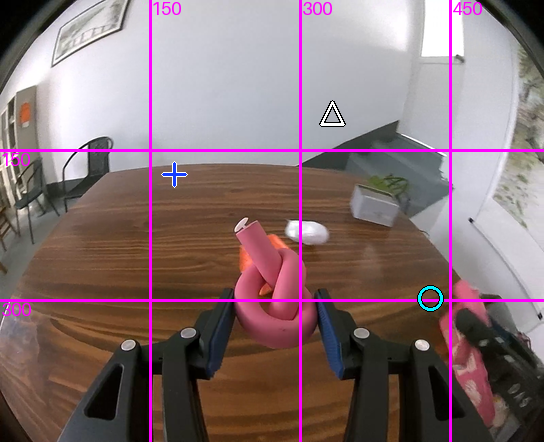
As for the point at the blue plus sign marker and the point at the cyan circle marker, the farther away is the point at the blue plus sign marker.
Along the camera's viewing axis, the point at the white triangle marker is 61.3in out.
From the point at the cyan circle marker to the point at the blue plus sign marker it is 28.0in.
